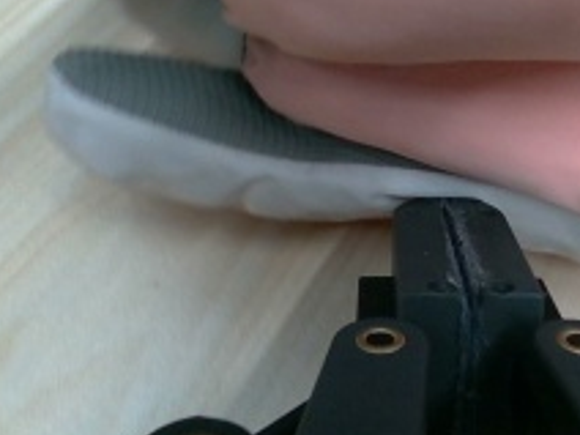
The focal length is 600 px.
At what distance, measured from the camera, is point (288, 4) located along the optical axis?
92 mm

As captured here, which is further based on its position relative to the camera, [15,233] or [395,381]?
[15,233]

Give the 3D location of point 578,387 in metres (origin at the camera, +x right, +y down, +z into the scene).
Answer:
(0.030, 0.018, 0.058)

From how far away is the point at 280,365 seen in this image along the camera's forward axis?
116 mm

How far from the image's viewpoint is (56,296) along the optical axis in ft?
0.418

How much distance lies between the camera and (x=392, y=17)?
8.7 centimetres

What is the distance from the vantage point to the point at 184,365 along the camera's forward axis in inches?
4.67

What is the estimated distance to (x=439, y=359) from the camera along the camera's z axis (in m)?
0.075

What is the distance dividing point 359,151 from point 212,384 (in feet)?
0.175

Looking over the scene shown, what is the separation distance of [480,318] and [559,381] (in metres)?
0.014

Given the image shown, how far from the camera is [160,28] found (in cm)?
13.1

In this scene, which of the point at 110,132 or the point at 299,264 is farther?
the point at 299,264

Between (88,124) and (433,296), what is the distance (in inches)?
2.21

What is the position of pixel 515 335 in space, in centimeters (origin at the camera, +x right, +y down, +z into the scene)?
(2.9, 1.5, 7.3)

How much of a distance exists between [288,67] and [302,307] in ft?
0.163

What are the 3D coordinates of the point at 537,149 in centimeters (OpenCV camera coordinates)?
(3.7, -1.0, 8.4)

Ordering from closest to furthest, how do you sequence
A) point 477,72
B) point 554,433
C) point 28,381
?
point 554,433 < point 477,72 < point 28,381

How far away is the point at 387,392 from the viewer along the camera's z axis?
6.1 cm

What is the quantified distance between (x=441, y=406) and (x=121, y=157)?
59mm

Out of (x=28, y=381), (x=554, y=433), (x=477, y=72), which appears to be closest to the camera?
(x=554, y=433)

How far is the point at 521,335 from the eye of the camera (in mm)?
73

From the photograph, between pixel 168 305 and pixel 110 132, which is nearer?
pixel 110 132

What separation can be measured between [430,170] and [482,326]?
3.0 cm
